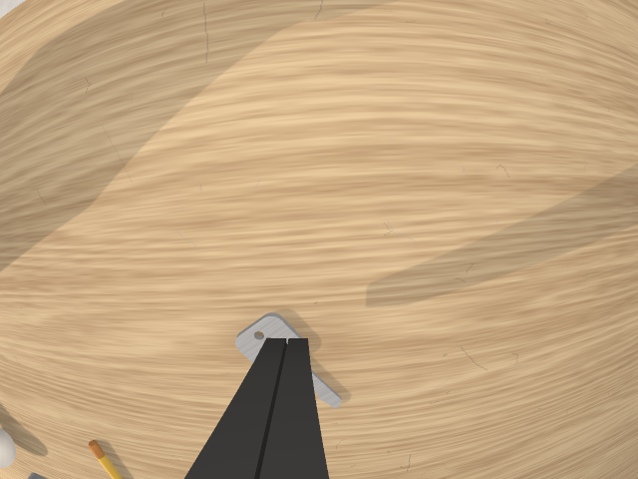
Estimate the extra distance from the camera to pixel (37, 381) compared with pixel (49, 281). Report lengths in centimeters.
Approximately 2.0 cm
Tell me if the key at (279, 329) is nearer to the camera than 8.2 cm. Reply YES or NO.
NO
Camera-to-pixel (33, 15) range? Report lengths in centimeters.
Approximately 8.1 cm
